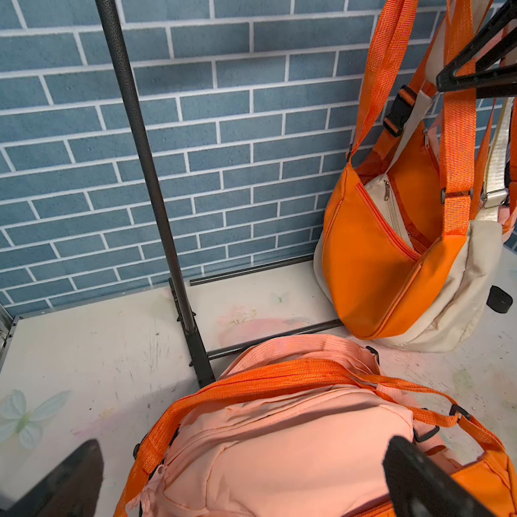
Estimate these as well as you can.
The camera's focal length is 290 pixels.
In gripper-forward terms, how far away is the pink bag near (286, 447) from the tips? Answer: About 4.2 inches
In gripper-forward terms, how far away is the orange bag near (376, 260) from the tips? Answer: About 14.3 inches
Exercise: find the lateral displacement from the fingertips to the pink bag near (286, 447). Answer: Right by 1.5 inches
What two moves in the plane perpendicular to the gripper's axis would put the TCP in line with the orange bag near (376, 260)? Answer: Right by 8.4 inches, down by 3.9 inches
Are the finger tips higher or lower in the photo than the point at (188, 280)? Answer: Lower
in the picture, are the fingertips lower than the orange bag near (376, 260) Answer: Yes
